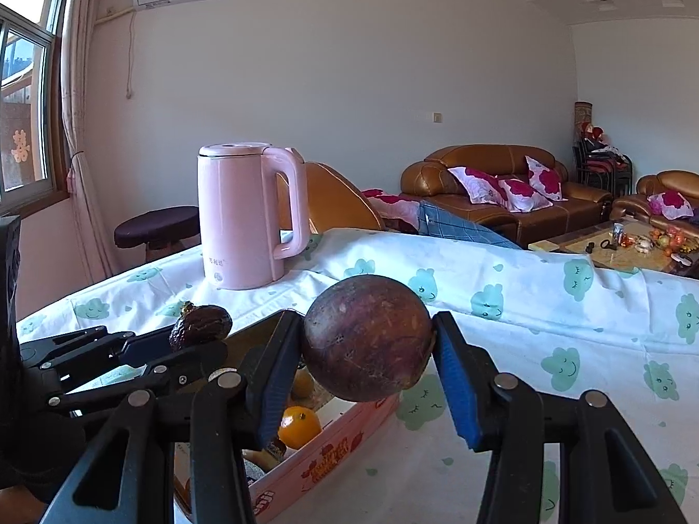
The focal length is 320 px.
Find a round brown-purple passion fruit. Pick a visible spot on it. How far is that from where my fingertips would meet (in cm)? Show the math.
Where the fingertips would meet: pixel (367, 323), depth ≈ 12.9 cm
Round brown-purple passion fruit: pixel (367, 353), depth ≈ 9.7 cm
Ahead = object depth − fingertip depth = 9.7 − 12.9 = -3.2 cm
Right of the fingertips ≈ 0.0 cm
Down from the fingertips ≈ 0.1 cm
Straight-line distance = √(ahead² + right² + down²) = √((-3.2)² + 0.0² + 0.1²) = 3.2 cm
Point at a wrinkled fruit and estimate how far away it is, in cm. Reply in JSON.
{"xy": [201, 326], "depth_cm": 16.0}
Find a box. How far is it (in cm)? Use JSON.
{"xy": [320, 465], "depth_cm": 17.3}
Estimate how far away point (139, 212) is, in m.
1.890
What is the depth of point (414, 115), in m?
2.569
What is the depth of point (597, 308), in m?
0.300
